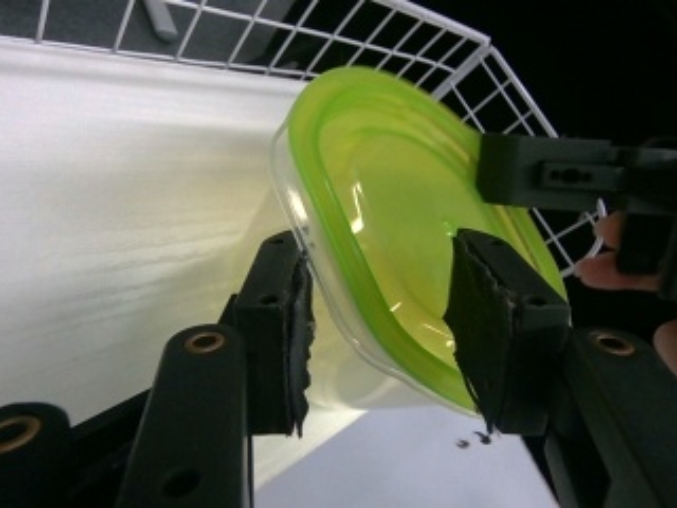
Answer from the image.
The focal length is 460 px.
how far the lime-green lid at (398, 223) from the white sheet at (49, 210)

9.9cm

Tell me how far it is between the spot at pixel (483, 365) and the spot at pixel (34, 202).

12.0cm

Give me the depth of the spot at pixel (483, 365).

8.7cm

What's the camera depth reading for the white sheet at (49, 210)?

12.4cm

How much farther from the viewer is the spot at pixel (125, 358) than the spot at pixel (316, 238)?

2.1cm

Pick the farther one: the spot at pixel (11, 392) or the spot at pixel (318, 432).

the spot at pixel (318, 432)

